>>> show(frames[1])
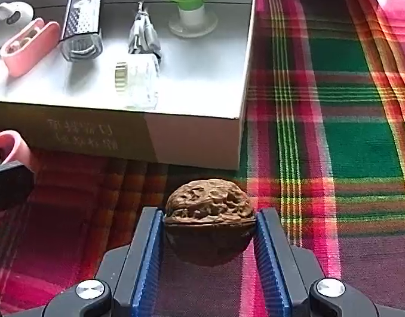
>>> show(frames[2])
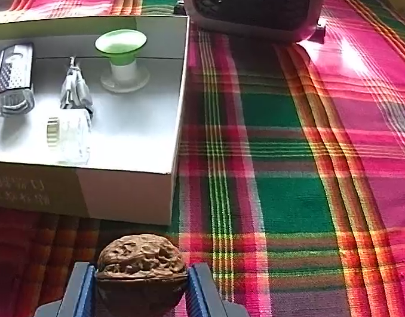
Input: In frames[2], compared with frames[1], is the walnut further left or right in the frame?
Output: left
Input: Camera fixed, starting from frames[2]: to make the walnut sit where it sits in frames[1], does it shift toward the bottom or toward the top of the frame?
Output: toward the top
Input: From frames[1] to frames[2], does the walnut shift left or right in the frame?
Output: left
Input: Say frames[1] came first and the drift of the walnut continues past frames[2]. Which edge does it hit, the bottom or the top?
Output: the bottom
